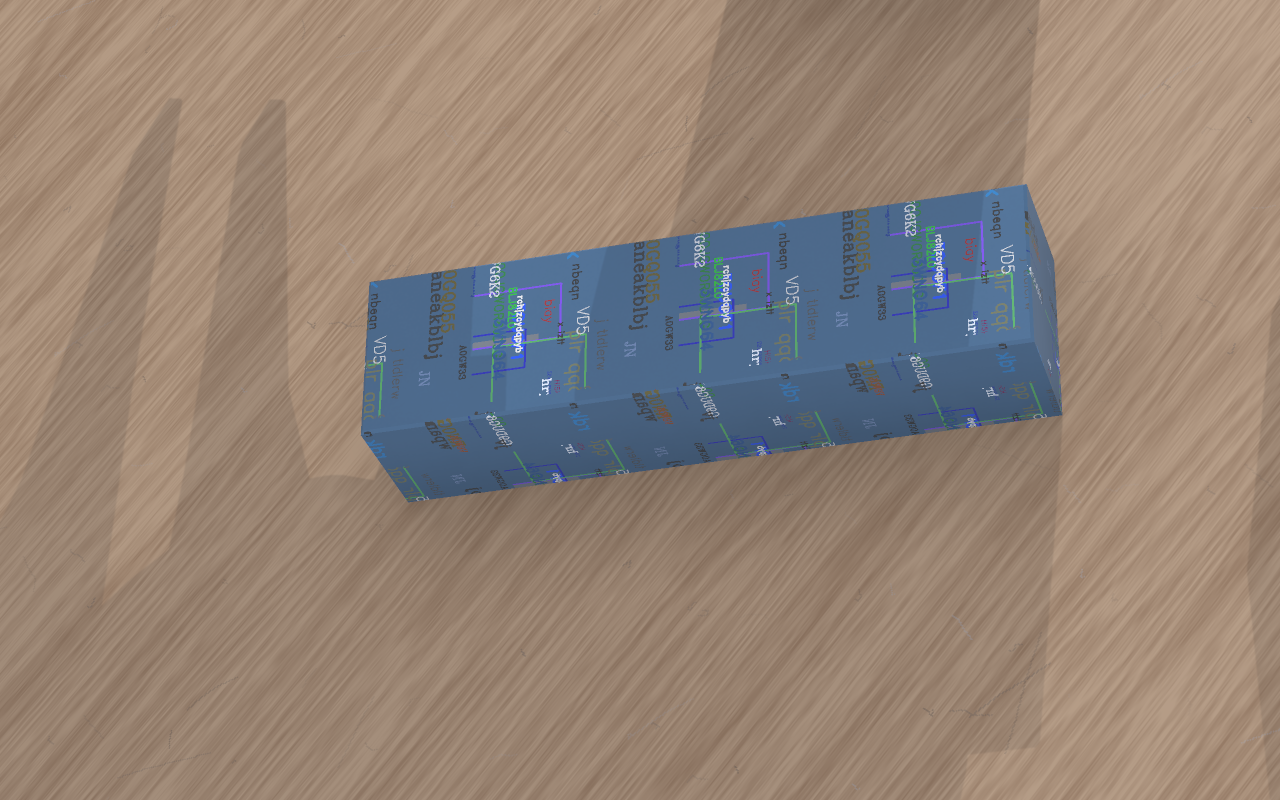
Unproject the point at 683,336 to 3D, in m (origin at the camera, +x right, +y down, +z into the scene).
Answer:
(0.011, -0.016, 0.952)

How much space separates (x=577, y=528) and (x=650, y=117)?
12.9 centimetres

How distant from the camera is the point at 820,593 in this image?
37.35 inches

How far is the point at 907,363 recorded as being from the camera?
3.059ft

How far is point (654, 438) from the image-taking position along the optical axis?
3.170ft

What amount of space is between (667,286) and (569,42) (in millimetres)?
126

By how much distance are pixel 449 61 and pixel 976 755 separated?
278 mm

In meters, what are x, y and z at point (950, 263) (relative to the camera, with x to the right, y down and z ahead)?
(0.078, -0.034, 0.940)

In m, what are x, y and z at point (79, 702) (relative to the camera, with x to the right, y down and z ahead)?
(-0.150, 0.081, 0.996)

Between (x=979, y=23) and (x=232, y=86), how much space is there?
222mm

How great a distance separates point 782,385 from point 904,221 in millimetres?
53

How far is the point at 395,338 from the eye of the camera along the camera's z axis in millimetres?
978

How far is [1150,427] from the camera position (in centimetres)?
94.6

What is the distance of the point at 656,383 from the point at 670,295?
26mm

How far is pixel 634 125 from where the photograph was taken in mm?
1040

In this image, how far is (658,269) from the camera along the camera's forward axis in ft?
3.165

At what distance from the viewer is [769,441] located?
38.06 inches

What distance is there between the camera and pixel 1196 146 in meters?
0.984
